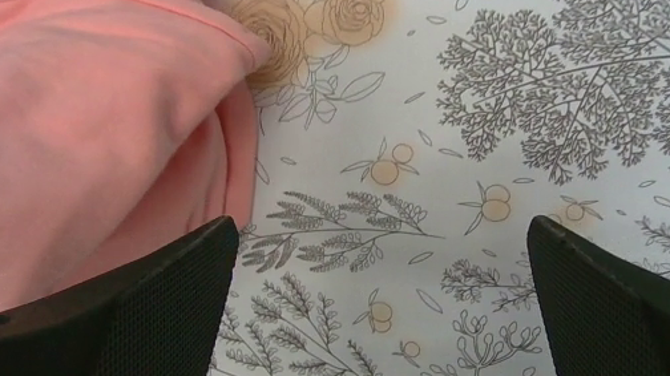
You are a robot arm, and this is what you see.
Distance from the end of the fingers to the pink cloth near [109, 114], please. Give it in centimetres. Leave out the unit.
9.7
